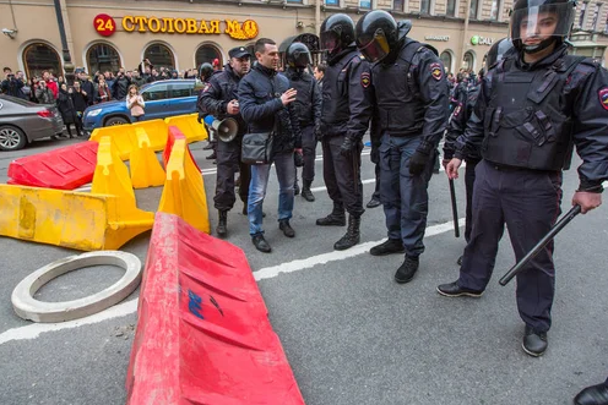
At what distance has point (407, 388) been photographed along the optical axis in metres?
2.15

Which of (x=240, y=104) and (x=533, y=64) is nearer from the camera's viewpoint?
(x=533, y=64)

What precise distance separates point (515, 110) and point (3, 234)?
503cm

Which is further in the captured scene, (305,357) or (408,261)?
(408,261)

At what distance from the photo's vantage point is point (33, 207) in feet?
12.8

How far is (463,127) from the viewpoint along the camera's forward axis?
3090 millimetres

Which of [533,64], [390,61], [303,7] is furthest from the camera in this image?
[303,7]

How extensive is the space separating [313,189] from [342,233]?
184cm

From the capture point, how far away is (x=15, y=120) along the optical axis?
9.30 m

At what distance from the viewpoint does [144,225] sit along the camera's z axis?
3.99 meters

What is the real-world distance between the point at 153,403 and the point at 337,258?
2498 millimetres

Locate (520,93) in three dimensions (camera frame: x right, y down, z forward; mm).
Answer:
(1258, -637, 2288)

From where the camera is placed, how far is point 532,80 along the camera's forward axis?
2246 millimetres

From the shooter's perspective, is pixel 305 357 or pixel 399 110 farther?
pixel 399 110

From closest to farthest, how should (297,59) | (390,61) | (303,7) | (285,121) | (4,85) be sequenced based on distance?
(390,61), (285,121), (297,59), (4,85), (303,7)

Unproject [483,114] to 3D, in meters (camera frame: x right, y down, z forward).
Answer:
(1.19, -0.59, 2.59)

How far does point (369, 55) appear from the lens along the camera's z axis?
3172mm

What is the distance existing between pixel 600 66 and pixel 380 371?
2.05 m

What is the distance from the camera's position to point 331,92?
3.98 metres

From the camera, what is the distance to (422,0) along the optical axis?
983 inches

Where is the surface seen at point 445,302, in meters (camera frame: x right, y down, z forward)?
(1.08, 0.77, 2.98)

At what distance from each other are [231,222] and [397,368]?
2.90 meters

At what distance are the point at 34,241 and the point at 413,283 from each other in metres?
3.89
